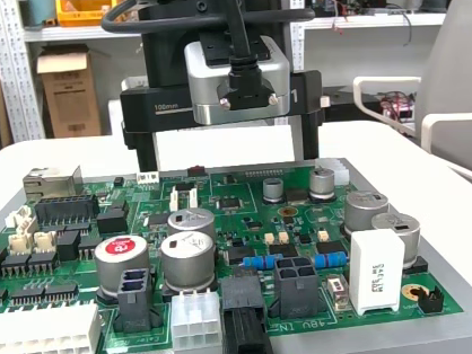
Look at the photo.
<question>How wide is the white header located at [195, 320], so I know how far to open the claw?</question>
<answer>Approximately 0.6in.</answer>
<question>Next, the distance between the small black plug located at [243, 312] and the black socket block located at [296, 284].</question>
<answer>It's about 0.9in.</answer>
